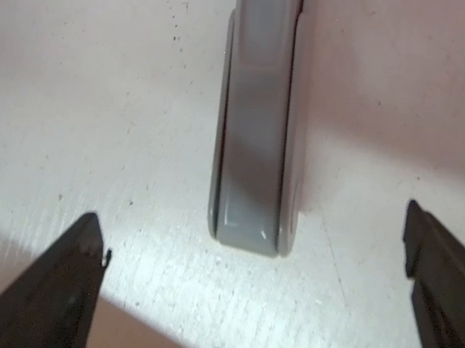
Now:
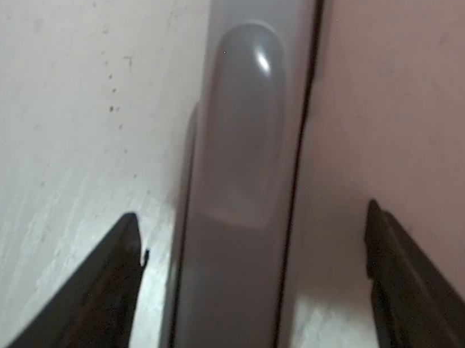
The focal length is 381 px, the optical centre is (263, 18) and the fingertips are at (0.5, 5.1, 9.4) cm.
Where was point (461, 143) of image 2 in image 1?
[411, 43]
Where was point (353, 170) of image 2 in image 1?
[340, 65]
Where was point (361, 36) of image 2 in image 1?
out of view
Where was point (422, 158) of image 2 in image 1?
[386, 54]
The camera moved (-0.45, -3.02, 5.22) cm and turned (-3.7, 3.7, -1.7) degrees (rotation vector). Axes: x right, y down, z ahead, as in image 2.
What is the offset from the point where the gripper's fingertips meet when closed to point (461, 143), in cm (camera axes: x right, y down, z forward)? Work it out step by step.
Same point in image 1: (411, 43)
Lens distortion: small
Without the rotation = (411, 43) rotated by (3.7, -3.7, 1.7) degrees = (383, 22)
Shift in y = 22 - 143 = -121 px
Pixels from centre = 22 - 18 = 4 px
Depth = (focal length * move down - pixels from centre * move ahead) / shift = (381 * (-3.02) - 4 * 5.22) / (-121) = (-1150.62 - 20.88) / (-121) = -1171.5 / (-121) = 9.7 cm
Right of the camera: about 5.0 cm
Down from the camera: about 3.0 cm
From the fingertips = (right, down, depth) - fingertips = (5.0, 3.0, 9.7) - (0.5, 5.1, 9.4) = (4.5, -2.1, 0.3) cm
Between the fingers? no
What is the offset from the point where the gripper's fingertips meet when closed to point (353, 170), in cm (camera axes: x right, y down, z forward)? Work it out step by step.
Same point in image 1: (340, 65)
Lens distortion: small
Without the rotation = (340, 65) rotated by (3.7, -3.7, 1.7) degrees = (313, 42)
Shift in y = 42 - 170 = -128 px
Pixels from centre = 42 - 18 = 24 px
Depth = (focal length * move down - pixels from centre * move ahead) / shift = (381 * (-3.02) - 24 * 5.22) / (-128) = (-1150.62 - 125.28) / (-128) = -1275.9 / (-128) = 10.0 cm
Right of the camera: about 2.4 cm
Down from the camera: about 3.7 cm
From the fingertips = (right, down, depth) - fingertips = (2.4, 3.7, 10.0) - (0.5, 5.1, 9.4) = (1.9, -1.4, 0.6) cm
Between the fingers? maybe
